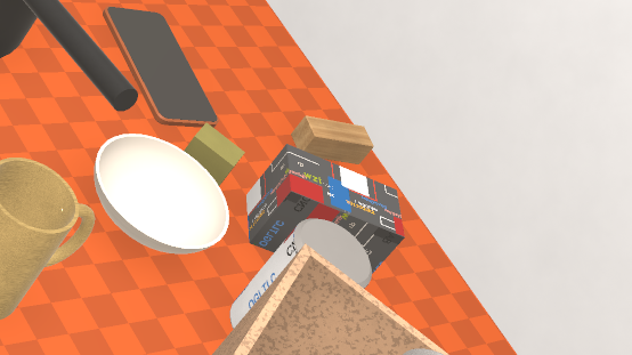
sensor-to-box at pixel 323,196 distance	1.34 m
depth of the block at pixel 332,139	1.50 m
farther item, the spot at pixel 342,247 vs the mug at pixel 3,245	the spot at pixel 342,247
